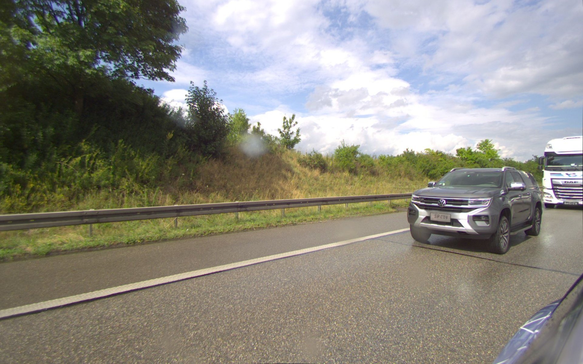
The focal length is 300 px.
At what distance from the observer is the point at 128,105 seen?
13709mm

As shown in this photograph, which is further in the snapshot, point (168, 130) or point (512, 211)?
point (168, 130)

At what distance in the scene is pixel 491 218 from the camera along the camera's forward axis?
19.1 ft

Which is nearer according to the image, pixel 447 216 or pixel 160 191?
pixel 447 216

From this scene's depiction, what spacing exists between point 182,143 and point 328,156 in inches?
593

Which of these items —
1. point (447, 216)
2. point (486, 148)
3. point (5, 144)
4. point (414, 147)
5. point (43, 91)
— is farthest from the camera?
point (486, 148)

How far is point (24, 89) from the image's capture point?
36.7 feet

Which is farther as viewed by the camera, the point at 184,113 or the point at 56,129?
the point at 184,113

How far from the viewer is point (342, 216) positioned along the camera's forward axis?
39.3 ft

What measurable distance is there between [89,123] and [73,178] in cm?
349

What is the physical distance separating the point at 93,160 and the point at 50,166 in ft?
4.28

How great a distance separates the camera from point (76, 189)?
9732 millimetres

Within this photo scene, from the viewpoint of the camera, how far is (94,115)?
12.6 m

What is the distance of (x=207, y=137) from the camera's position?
14.9 metres

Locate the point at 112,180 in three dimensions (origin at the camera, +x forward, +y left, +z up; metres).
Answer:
(10.60, 6.15, -0.06)

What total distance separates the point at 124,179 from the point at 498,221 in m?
11.0

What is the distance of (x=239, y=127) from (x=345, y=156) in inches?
683

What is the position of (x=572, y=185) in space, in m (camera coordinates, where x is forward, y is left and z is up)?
(16.06, -15.19, -0.35)

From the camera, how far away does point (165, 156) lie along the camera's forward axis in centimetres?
1352

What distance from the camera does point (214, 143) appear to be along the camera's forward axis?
49.1 feet

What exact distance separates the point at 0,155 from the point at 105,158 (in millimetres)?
2899

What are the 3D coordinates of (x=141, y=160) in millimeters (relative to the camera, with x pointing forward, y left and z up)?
(11847, 5746, 672)

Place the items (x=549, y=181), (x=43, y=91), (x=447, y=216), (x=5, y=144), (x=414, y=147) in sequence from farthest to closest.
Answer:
(x=414, y=147) → (x=549, y=181) → (x=43, y=91) → (x=5, y=144) → (x=447, y=216)
